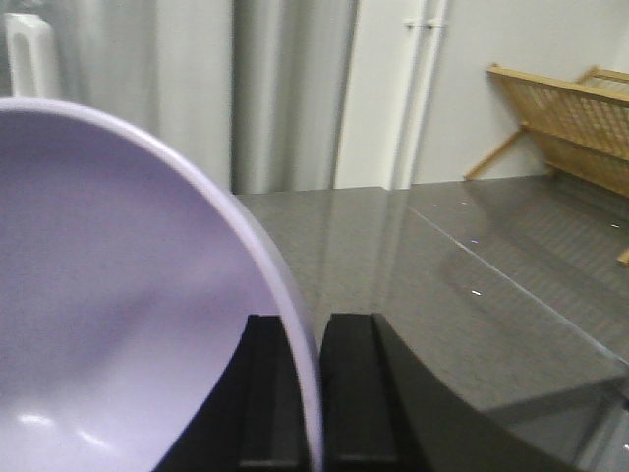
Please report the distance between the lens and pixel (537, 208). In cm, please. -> Looking through the camera, pixel (537, 208) is about 102.7 centimeters away.
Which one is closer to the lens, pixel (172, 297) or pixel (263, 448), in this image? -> When pixel (172, 297) and pixel (263, 448) are compared by distance to the camera, the closer is pixel (263, 448).
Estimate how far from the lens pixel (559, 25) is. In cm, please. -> The range from the camera to pixel (559, 25) is 107.0 centimeters.
